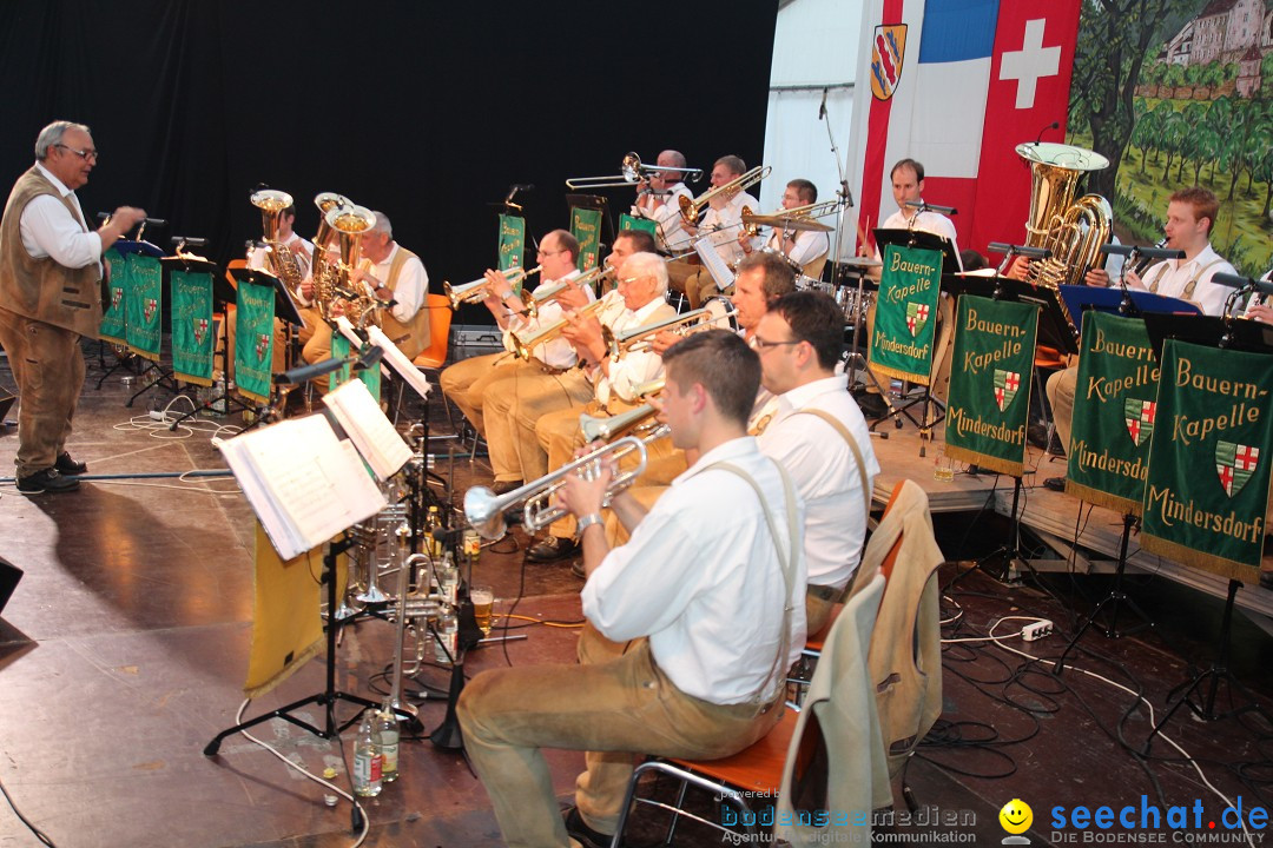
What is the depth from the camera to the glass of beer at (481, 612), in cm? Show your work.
Edge pixels: (478, 588), (489, 633)
Actual size across the line of sight ≈ 20.9 cm
Size in the image = sqrt((489 - 478)^2 + (633 - 588)^2) = 46 px
Focal length ≈ 1130 px
Depth = focal length * actual size / size in the image = 1130 * 20.9 / 46 = 513.4 cm
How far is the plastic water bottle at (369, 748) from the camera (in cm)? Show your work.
Edge pixels: (368, 710), (368, 797)
Actual size across the line of sight ≈ 29.1 cm
Size in the image = 797 - 710 = 87 px
Depth = focal length * actual size / size in the image = 1130 * 29.1 / 87 = 378.0 cm
